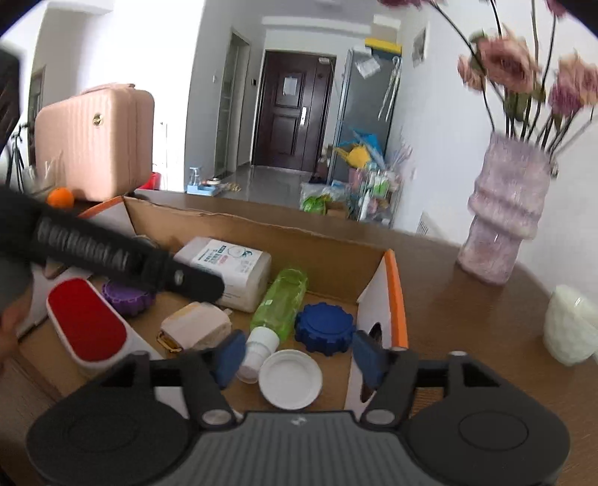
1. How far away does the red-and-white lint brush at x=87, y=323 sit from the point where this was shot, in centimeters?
16.3 cm
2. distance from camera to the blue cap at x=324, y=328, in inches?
8.9 in
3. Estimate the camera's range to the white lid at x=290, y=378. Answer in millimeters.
158 mm
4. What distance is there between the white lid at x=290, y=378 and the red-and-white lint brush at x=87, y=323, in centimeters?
15.9 cm
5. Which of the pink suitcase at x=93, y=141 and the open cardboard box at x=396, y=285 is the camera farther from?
The pink suitcase
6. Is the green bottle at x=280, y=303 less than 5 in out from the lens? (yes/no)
No
